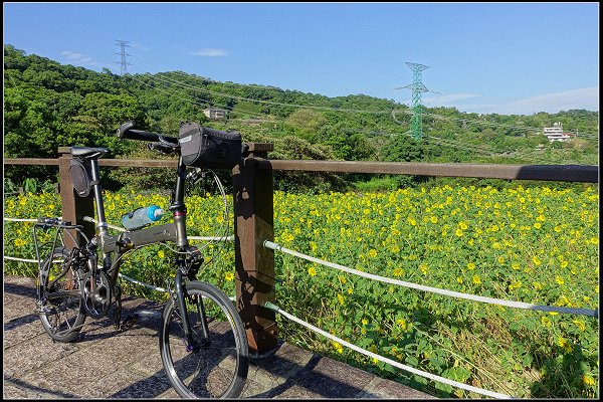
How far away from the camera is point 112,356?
7.97 ft

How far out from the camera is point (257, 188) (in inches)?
92.4

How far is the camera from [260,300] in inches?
95.4

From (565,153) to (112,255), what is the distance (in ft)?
102

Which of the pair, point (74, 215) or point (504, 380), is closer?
point (504, 380)

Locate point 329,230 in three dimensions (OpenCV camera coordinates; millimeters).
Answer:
(292, 313, 5207)

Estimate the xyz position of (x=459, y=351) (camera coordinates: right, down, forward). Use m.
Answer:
(0.92, 0.87, 2.86)

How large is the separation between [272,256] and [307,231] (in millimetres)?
2572

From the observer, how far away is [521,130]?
4384 centimetres

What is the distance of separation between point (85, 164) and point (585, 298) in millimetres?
2888

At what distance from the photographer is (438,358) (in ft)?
8.39

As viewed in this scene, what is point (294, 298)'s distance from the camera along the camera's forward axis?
10.9 ft

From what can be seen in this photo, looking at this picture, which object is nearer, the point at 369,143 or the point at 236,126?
the point at 236,126

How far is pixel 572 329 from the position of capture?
264cm

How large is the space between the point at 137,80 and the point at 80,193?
54.2 m

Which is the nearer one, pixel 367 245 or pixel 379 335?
pixel 379 335

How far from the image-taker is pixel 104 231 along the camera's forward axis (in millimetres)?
2525

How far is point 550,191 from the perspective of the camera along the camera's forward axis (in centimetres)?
772

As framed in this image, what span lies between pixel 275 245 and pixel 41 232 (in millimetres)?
3345

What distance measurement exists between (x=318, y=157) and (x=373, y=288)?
26.0 meters

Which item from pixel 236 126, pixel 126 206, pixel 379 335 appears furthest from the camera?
pixel 236 126

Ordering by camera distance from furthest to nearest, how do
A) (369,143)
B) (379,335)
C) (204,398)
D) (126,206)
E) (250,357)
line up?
1. (369,143)
2. (126,206)
3. (379,335)
4. (250,357)
5. (204,398)

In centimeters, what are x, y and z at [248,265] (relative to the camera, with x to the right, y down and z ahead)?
(-26, 32, 241)
